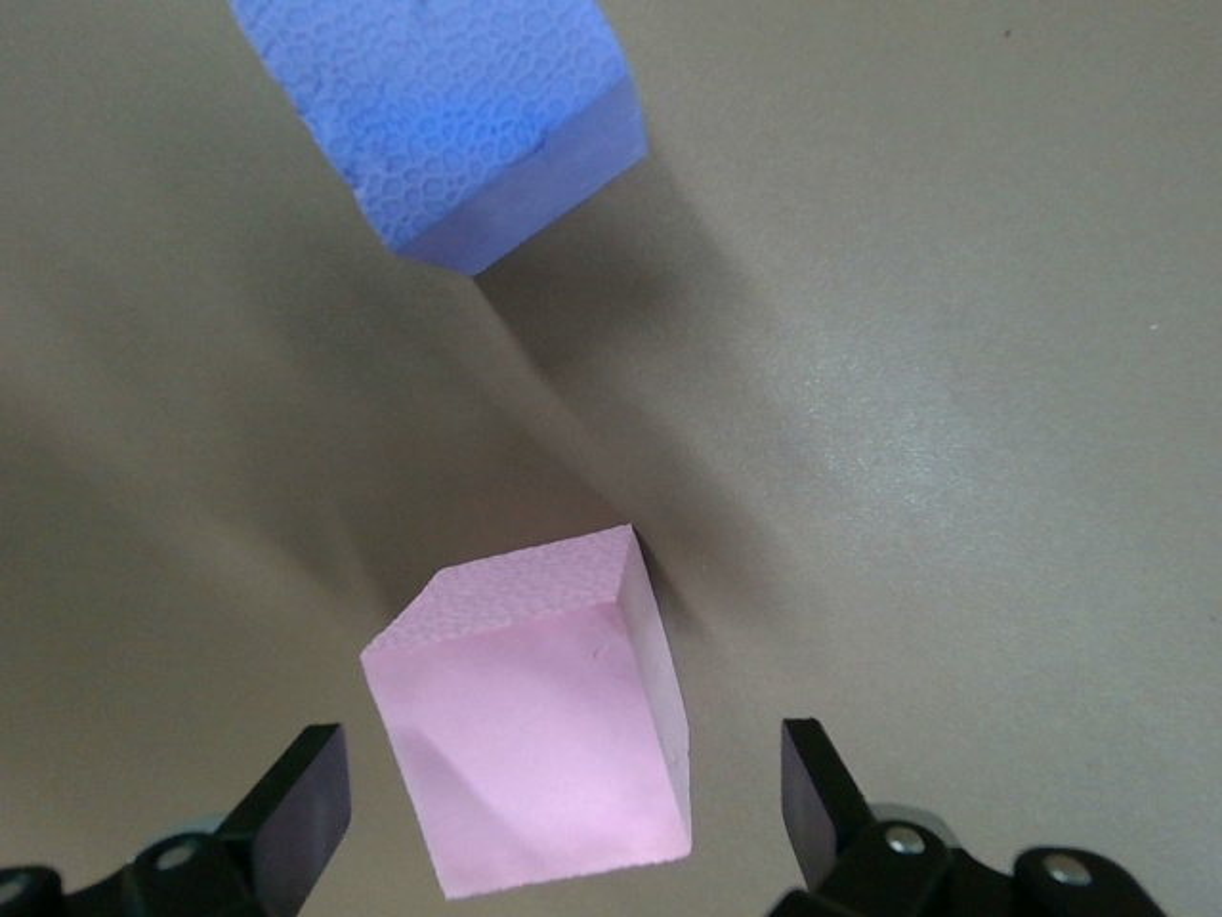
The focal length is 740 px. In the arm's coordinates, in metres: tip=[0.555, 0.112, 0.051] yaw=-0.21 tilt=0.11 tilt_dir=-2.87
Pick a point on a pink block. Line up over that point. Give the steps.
Pink block: at (539, 744)
Spot straight below the gripper: (567, 730)
Error right in the image ≈ -0.004 m
Error up in the image ≈ 0.001 m
Image right, in the arm's axes = (cos(yaw), sin(yaw)) = (cos(-0.21), sin(-0.21)) = (0.978, -0.208)
Image up, in the arm's axes = (-sin(yaw), cos(yaw)) = (0.208, 0.978)
Move = error right × image right + error up × image up = -0.004 × (0.978, -0.208) + 0.001 × (0.208, 0.978) = (-0.004, 0.002) m
Target = tip + move = (0.555, 0.112) + (-0.004, 0.002) = (0.551, 0.114) m
Length of the move = √((-0.004)² + 0.002²) = 0.004 m
Lined up to begin with (within 0.02 m)? 0.004 < 0.02, so yes
